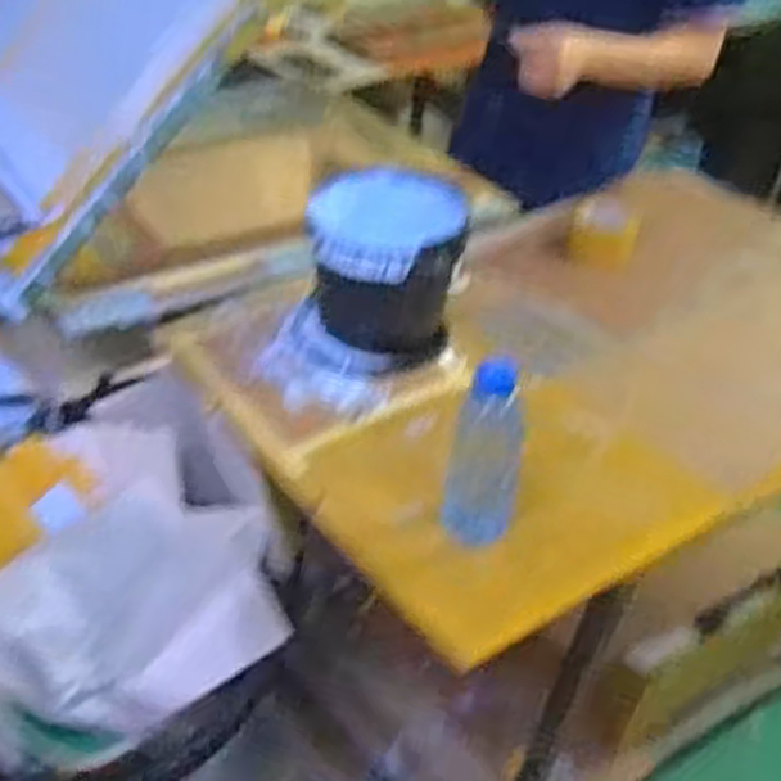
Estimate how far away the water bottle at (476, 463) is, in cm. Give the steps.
Edge pixels: (500, 356), (468, 547)
Physical size ≈ 19.7 cm
Size in pixels = √((500 − 468)² + (547 − 356)²) = 194 px
Focal length ≈ 960 px
Distance from the camera = focal length × physical size / size in pixels = 960 × 19.7 / 194 = 97.5 cm
